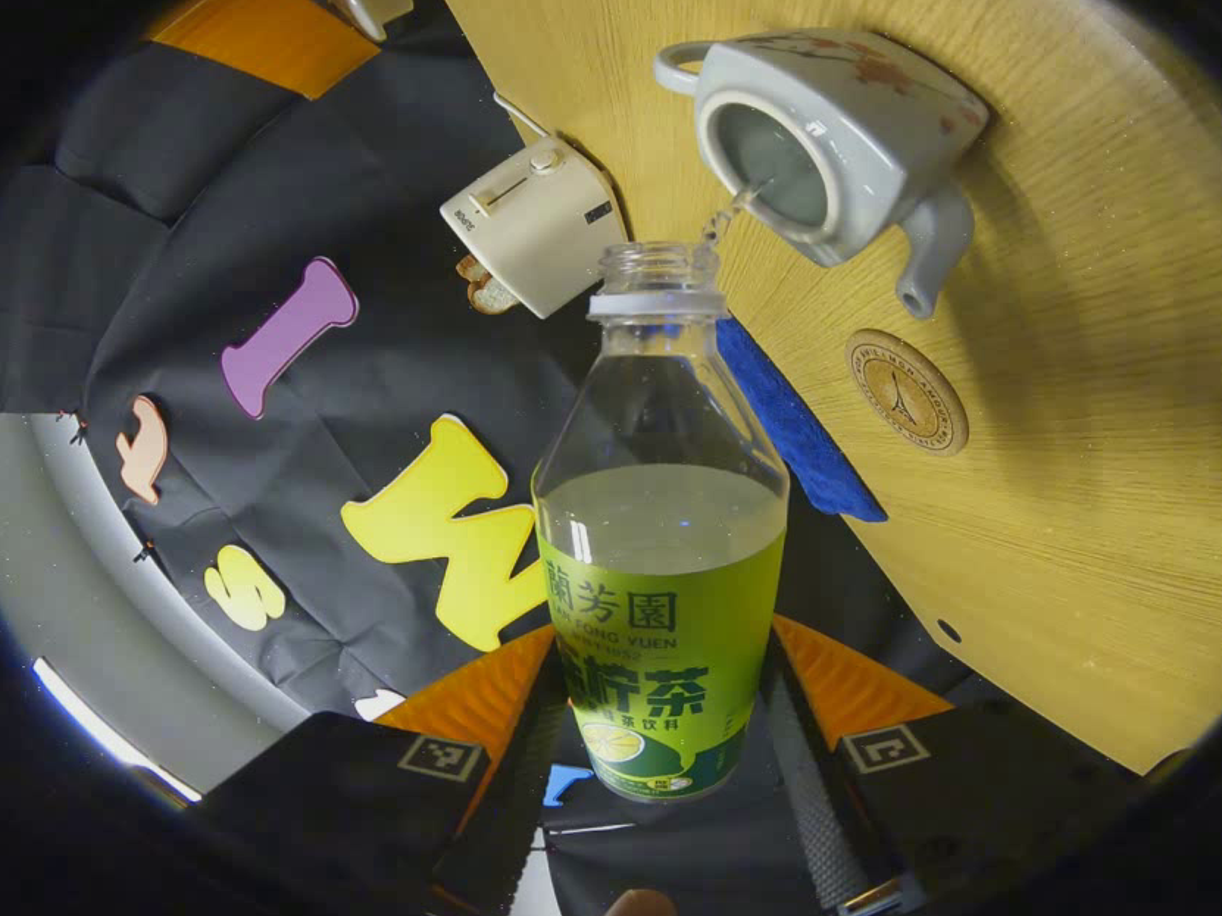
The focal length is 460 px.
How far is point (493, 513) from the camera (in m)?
0.59
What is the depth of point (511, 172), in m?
0.37
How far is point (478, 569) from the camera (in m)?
0.60
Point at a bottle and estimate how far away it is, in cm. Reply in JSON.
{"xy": [659, 481], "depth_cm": 8.5}
